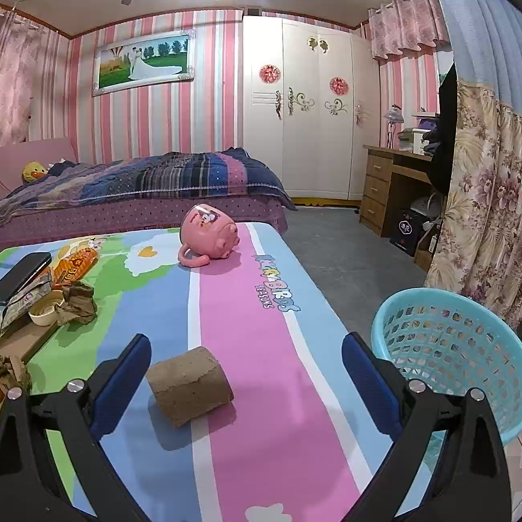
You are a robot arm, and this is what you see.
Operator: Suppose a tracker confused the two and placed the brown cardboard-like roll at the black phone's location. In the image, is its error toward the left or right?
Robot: Left.
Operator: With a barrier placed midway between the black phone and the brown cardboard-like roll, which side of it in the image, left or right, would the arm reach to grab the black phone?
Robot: Left.
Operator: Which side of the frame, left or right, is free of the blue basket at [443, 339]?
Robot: Left.
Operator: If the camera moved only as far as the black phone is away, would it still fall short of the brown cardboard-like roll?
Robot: No.
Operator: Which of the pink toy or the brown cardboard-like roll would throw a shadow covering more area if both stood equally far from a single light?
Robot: The pink toy.
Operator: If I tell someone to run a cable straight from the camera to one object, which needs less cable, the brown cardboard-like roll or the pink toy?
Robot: The brown cardboard-like roll.
